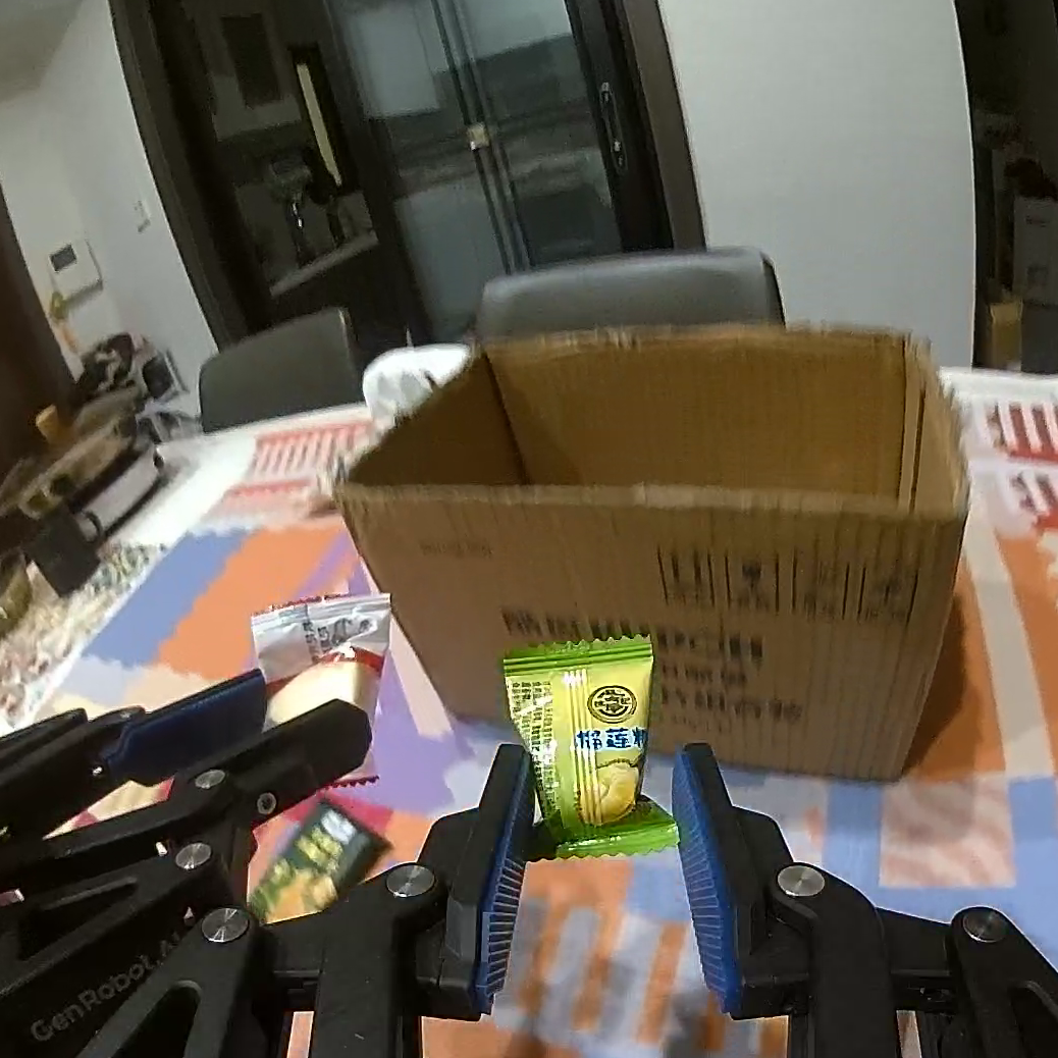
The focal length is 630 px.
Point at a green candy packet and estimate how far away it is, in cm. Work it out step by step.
Location: (579, 698)
Edge pixels: (575, 642), (604, 854)
Span in pixels = sqrt((604 - 575)^2 + (854 - 642)^2) = 214 px
True span: about 4.3 cm
Depth = focal length * true span / span in pixels = 630 * 4.3 / 214 = 12.7 cm
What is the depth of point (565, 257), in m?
1.403
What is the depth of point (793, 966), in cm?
6.7
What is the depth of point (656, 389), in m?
0.314
